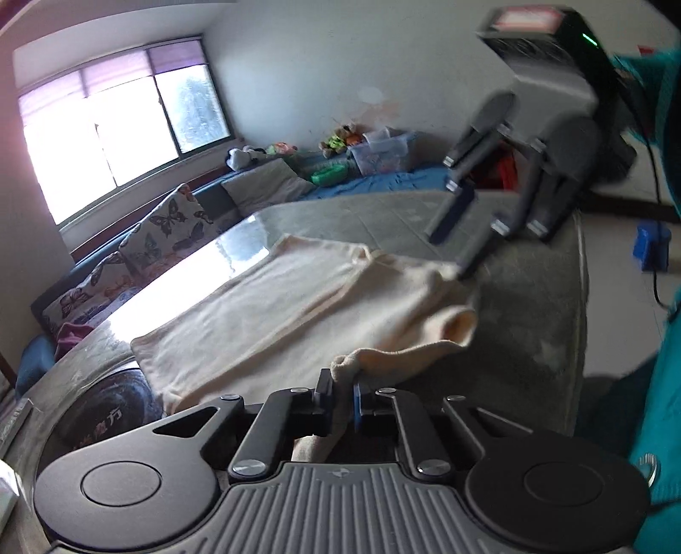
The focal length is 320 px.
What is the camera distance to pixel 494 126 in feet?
0.661

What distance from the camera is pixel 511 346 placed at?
0.617 ft

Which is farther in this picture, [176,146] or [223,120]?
[223,120]

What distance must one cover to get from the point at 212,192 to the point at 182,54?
1.803 m

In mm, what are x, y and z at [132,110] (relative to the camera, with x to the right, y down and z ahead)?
(-1876, -1693, 1977)

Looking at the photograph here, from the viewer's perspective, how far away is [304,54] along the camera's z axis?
1928 mm

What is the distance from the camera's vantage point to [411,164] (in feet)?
6.311

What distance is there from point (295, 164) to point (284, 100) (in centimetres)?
62.3

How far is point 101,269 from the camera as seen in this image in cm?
137.3

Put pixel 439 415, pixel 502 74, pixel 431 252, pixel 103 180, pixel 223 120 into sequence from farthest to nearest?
1. pixel 223 120
2. pixel 103 180
3. pixel 502 74
4. pixel 431 252
5. pixel 439 415

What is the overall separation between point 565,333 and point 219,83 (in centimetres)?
352.7

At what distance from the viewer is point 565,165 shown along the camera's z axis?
0.456 ft

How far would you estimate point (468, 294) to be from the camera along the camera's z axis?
0.221m

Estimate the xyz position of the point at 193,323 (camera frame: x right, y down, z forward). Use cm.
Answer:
(-17.3, 2.8, 33.9)

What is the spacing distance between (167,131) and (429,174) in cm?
237.9

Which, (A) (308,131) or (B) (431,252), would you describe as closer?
(B) (431,252)

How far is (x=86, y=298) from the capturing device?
1277mm

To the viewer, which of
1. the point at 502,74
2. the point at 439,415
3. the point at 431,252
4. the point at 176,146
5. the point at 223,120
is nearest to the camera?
the point at 439,415

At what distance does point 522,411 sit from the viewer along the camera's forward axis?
0.146 metres

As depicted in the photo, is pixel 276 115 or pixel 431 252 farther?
pixel 276 115

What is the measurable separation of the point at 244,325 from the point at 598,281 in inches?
64.43

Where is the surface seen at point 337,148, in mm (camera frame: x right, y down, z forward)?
(-31, -1151, 2214)

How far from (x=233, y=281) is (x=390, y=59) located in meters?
2.095
